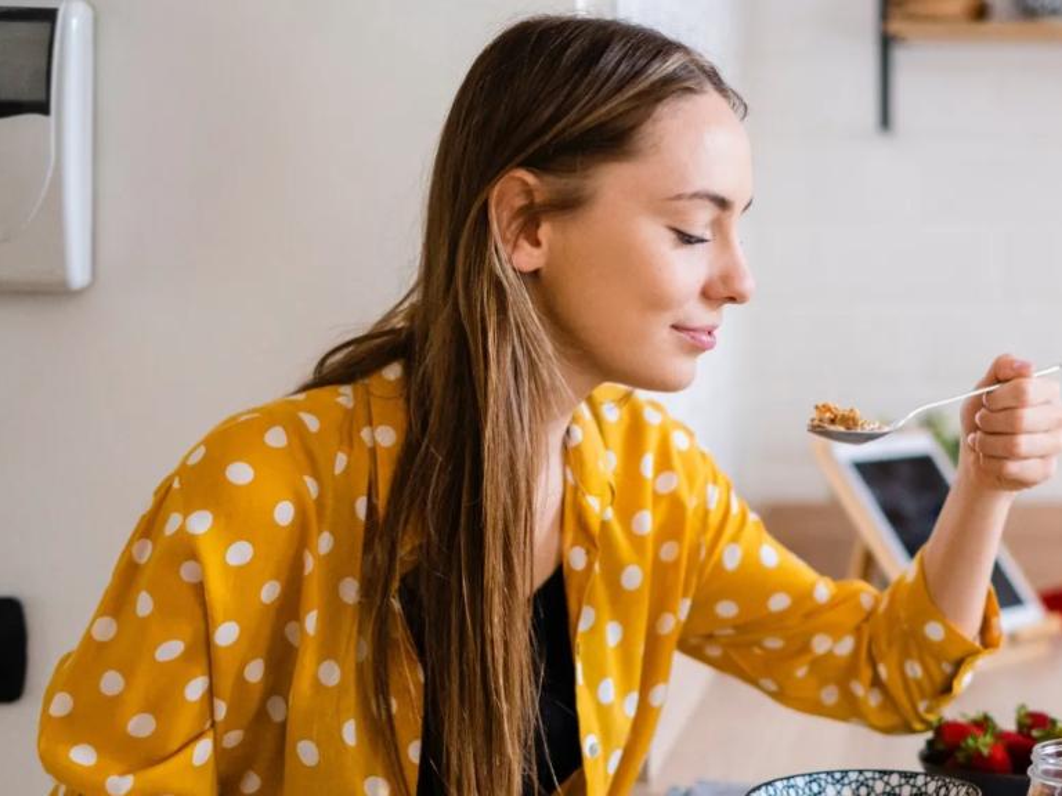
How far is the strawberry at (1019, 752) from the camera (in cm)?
127.9
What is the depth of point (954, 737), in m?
1.304
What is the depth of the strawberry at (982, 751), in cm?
125.2
